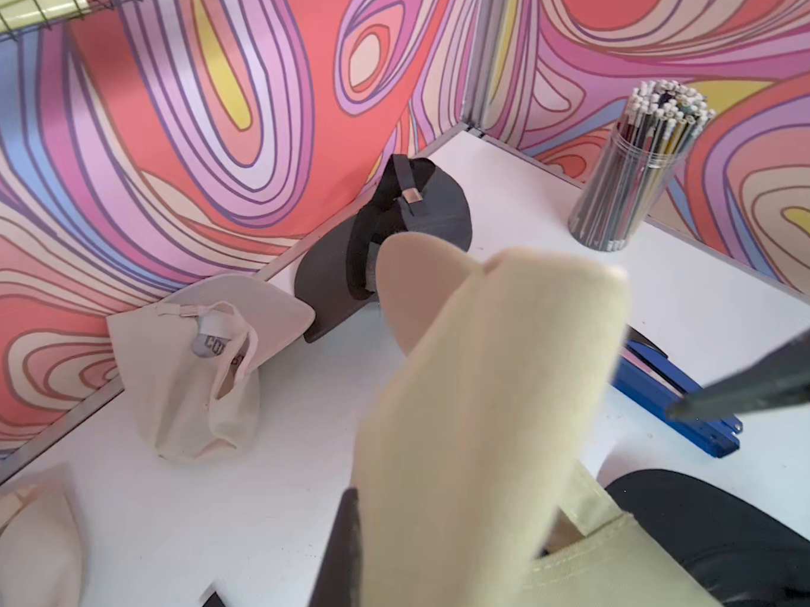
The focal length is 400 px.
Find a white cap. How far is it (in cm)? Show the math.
Position in the image: (191, 381)
Endpoints: (131, 401), (295, 338)
Size in the image = √((295 − 131)² + (401 − 338)²) = 176 px
Real size ≈ 18.7 cm
Distance from the camera = focal length × real size / size in the image = 400 × 18.7 / 176 = 42.5 cm
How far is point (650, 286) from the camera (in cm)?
52.8
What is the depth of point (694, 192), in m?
0.593
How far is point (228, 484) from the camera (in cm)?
40.4
